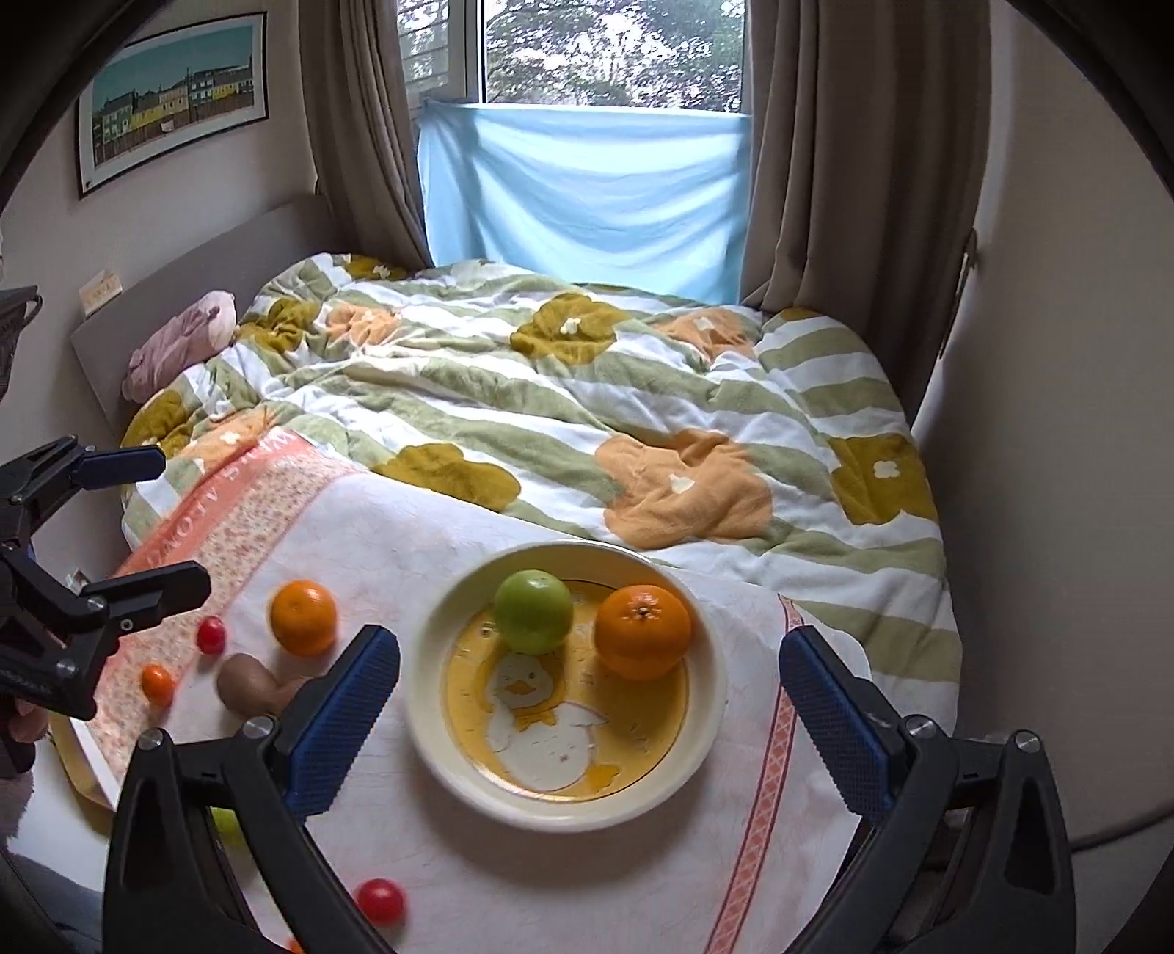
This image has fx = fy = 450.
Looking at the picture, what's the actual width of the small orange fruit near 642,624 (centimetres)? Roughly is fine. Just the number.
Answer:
6
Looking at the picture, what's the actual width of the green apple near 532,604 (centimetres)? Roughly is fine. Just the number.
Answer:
5
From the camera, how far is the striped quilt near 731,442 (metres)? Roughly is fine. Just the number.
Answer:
0.70
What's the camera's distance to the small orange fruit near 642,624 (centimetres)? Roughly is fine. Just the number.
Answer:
25
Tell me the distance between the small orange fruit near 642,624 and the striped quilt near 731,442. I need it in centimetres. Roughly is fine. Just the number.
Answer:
52
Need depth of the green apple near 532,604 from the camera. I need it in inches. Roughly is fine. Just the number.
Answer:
10
